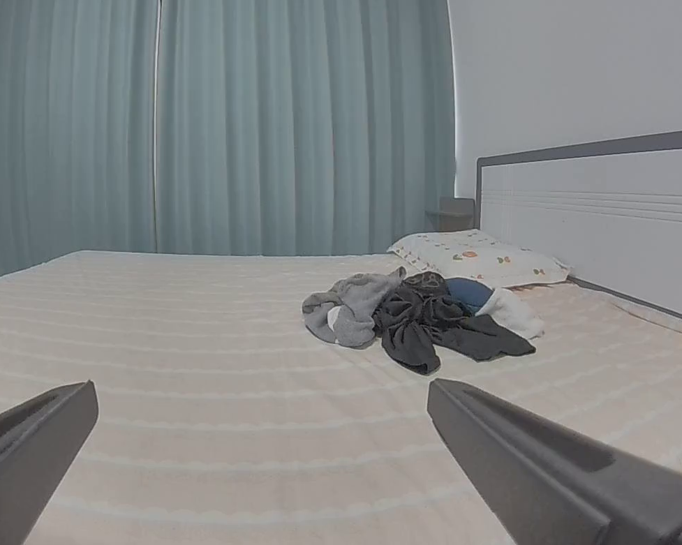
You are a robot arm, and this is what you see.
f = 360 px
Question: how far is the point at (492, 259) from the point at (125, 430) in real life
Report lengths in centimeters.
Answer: 108.9 centimeters

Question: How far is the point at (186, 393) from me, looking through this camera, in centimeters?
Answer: 51.5 centimeters

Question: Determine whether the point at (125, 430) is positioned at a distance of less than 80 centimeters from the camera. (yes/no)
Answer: yes

